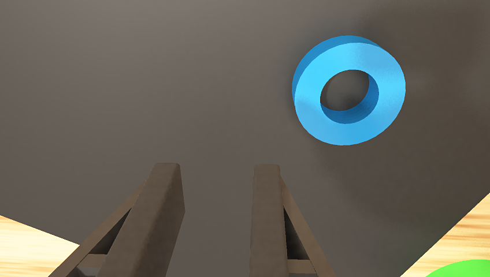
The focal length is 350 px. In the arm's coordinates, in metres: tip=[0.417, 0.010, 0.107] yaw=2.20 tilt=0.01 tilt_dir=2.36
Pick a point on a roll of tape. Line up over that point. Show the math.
Roll of tape: pixel (363, 114)
Where the gripper would land: (242, 53)
Gap right in the picture ≈ 0.070 m
Gap up in the picture ≈ -0.033 m
Picture right, in the arm's axes = (cos(yaw), sin(yaw)) = (cos(2.20), sin(2.20)) = (-0.589, 0.808)
Picture up, in the arm's axes = (-sin(yaw), cos(yaw)) = (-0.808, -0.589)
Move = gap right * picture right + gap up * picture up = 0.070 * (-0.589, 0.808) + (-0.033) * (-0.808, -0.589) = (-0.015, 0.076) m
Goal = tip + move = (0.417, 0.010) + (-0.015, 0.076) = (0.402, 0.086) m
Distance to move = sqrt((-0.015)^2 + 0.076^2) = 0.077 m
Already lined up (within 0.02 m)? 0.077 >= 0.02, so no
